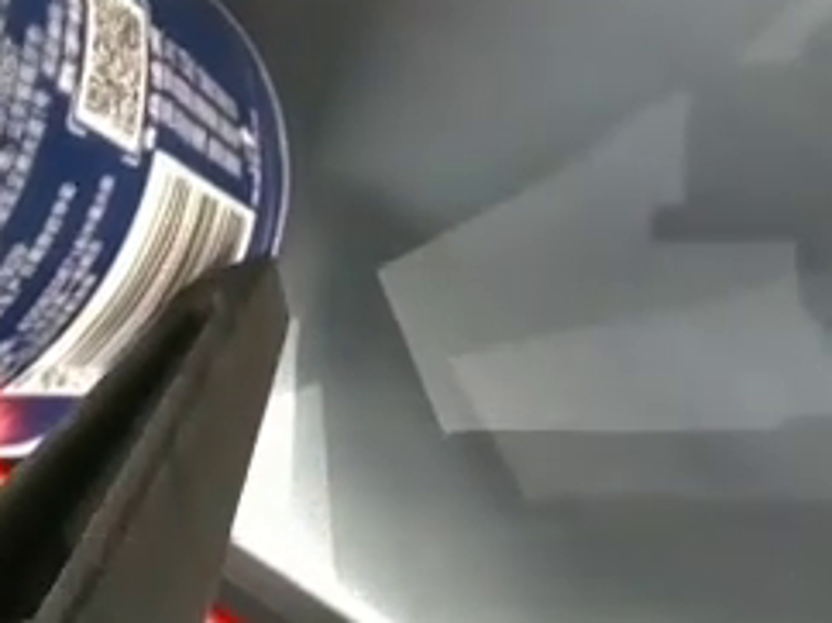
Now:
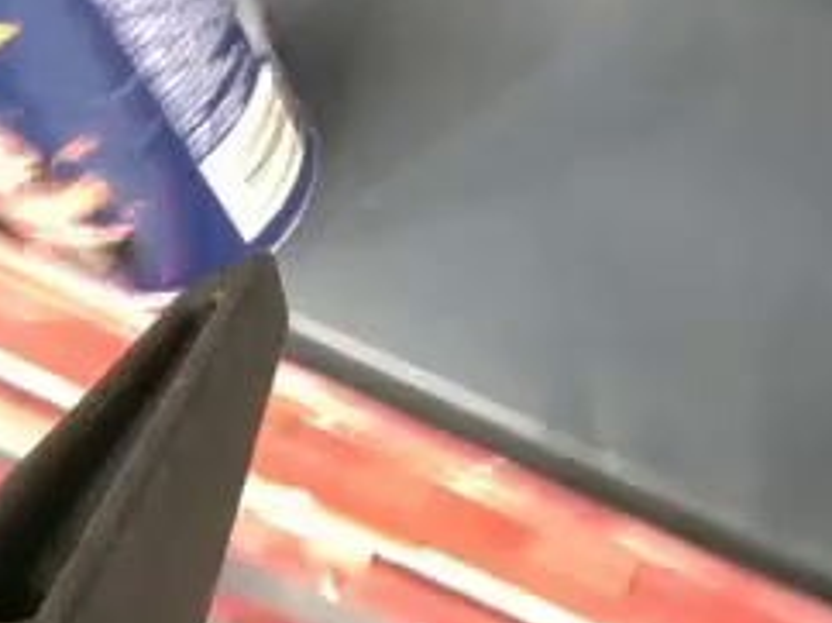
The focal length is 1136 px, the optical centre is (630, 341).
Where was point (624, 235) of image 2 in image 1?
[771, 433]
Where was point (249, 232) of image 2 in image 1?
hidden
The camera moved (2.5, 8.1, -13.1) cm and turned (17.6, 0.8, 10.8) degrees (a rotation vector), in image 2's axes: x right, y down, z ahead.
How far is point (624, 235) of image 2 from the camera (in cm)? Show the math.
Same point in image 1: (771, 433)
Lens distortion: small
Without the rotation = (771, 433) rotated by (-17.6, -0.8, -10.8) degrees = (815, 773)
Disparity in y = 773 - 235 = 538 px
Pixels from centre = 773 - 341 = 432 px
Depth = (focal length · move down - pixels from centre · move ahead) / disparity = (1136 · 8.1 - 432 · (-13.1)) / 538 = (9201.6 - (-5659.2)) / 538 = 14860.8 / 538 = 27.6 cm
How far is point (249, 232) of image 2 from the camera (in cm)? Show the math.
Same point in image 1: hidden, so can't triangulate
Estimated depth ≈ 24.3 cm
